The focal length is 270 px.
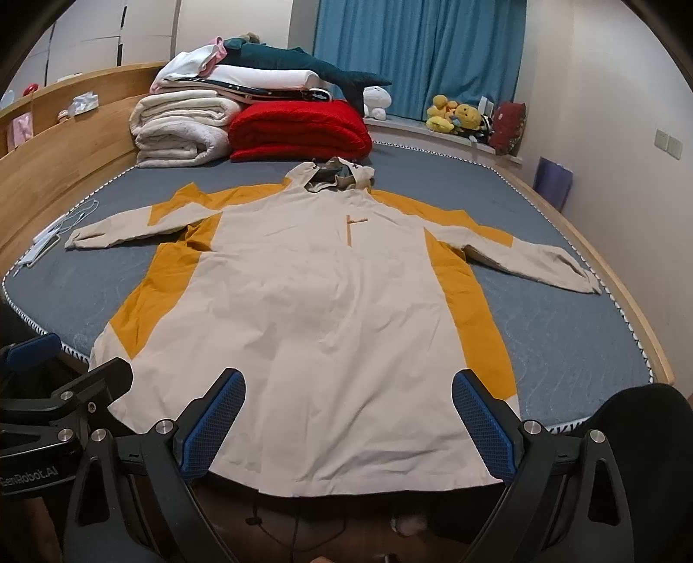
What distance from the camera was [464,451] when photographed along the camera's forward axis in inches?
10.09

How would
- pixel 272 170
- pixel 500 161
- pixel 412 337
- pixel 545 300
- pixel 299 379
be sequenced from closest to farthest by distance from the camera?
pixel 299 379
pixel 412 337
pixel 545 300
pixel 272 170
pixel 500 161

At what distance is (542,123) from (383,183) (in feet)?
4.09

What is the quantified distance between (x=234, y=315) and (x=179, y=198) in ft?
1.48

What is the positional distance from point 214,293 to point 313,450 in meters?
0.27

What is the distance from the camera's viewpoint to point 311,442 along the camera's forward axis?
0.827ft

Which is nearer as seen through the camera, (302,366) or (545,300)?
(302,366)

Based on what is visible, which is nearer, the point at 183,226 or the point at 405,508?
the point at 405,508

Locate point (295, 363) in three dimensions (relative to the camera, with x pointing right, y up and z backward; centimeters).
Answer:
(-6.3, -8.4, -31.1)

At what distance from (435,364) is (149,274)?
48.7 centimetres

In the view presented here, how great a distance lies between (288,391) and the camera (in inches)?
11.20

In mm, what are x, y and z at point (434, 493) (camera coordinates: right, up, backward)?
(97, -223, -226)

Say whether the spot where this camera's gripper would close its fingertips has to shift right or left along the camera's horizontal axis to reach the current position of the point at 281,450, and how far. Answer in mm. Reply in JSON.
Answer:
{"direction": "left", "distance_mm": 71}

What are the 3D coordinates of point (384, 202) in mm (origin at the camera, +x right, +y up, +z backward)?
(101, 248, -699)

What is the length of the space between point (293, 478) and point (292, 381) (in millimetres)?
114

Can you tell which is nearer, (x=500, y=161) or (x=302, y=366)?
(x=302, y=366)

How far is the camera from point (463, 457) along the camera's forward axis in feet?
0.83

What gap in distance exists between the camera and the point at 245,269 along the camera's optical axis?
0.40 metres

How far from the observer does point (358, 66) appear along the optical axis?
1.52 meters

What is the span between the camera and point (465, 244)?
1.770 feet

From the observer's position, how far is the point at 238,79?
2.670ft

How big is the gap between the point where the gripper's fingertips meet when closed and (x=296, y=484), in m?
0.20

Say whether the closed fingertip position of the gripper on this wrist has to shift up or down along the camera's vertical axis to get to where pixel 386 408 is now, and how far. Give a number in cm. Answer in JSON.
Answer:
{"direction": "down", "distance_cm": 9.5}

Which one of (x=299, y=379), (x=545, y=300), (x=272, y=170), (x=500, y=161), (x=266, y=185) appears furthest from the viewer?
(x=500, y=161)

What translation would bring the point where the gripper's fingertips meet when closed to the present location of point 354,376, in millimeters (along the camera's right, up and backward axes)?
(7, -63, -179)

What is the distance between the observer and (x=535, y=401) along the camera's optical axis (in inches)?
11.79

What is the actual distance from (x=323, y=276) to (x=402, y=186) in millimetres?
591
